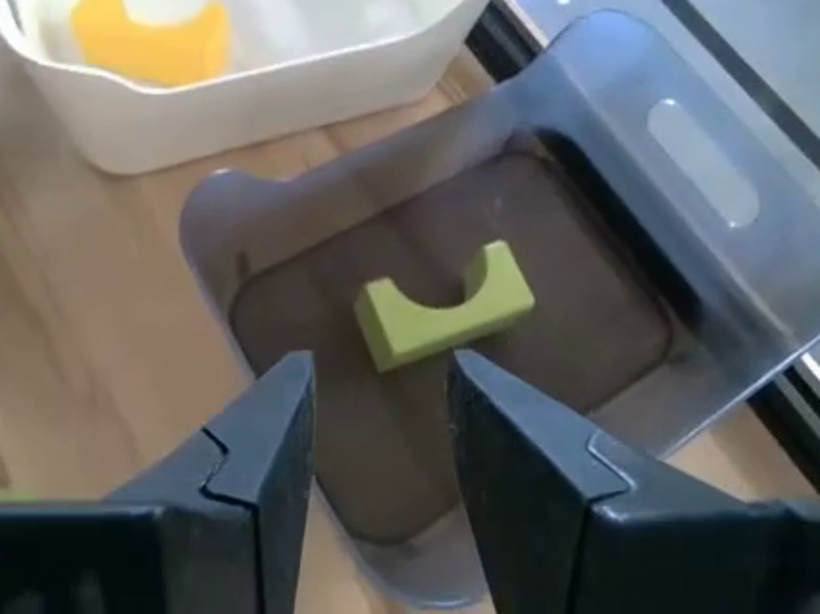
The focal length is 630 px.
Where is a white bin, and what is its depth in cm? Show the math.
Position in the image: (280, 66)
Endpoints: (10, 48), (459, 48)
Size in pixels = 459 − 10 = 449 px
Actual size ≈ 18.0 cm
Depth = focal length × actual size ÷ size in pixels = 630 × 18.0 ÷ 449 = 25.3 cm
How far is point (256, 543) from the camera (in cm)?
6.1
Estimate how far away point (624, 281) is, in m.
0.28
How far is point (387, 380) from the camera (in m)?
0.26
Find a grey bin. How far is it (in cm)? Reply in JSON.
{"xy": [605, 153], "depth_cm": 27.9}
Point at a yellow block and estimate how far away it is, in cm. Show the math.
Position in the image: (149, 35)
Endpoints: (72, 12), (229, 55)
Size in pixels = √((229 − 72)² + (55 − 12)²) = 163 px
Actual size ≈ 6.9 cm
Depth = focal length × actual size ÷ size in pixels = 630 × 6.9 ÷ 163 = 26.7 cm
